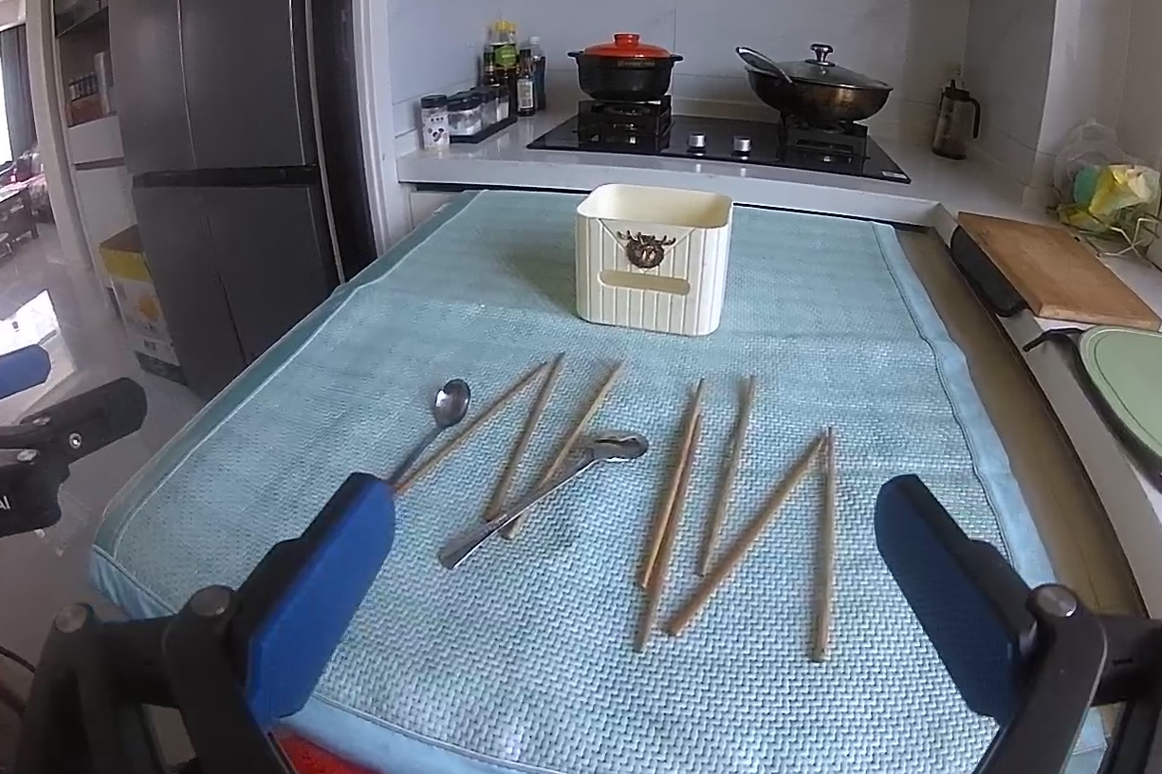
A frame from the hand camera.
- How broad is the cream utensil holder?
- Roughly 6.3 inches.
- How far back from the lens is the pot at [822, 94]?
- Looks like 41.7 inches.
- camera to the cream utensil holder distance pls
- 23.5 inches from the camera.
